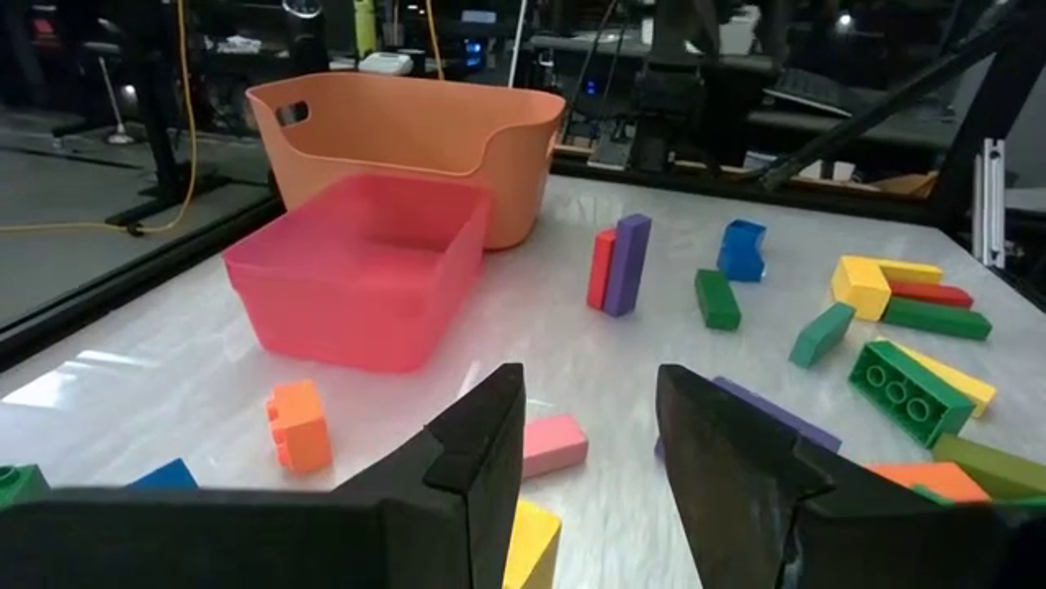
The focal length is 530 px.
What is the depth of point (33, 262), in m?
2.03
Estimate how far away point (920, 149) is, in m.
0.81
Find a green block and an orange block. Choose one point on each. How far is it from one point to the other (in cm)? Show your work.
Green block: at (920, 401), depth: about 30.7 cm
Orange block: at (296, 418), depth: about 24.8 cm
Gap in the image plane: about 33.9 cm
Depth gap = 30.7 - 24.8 = 5.9 cm
Straight-line distance = sqrt(gap in the image plane^2 + depth gap^2) = sqrt(33.9^2 + 5.9^2) = 34.4 cm
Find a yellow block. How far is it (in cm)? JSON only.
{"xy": [535, 526], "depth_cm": 16.9}
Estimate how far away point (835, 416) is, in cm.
32.6
